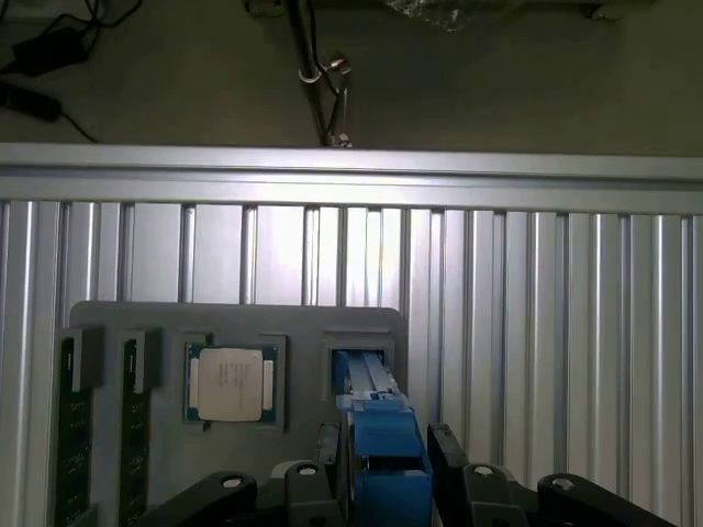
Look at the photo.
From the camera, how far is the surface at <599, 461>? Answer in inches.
Around 10.5in
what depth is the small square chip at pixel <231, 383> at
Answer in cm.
Around 24.7cm
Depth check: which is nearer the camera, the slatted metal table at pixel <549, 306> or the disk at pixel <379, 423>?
The disk
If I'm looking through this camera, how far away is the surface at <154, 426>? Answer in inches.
Around 10.2in
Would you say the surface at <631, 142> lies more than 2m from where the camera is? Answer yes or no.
No
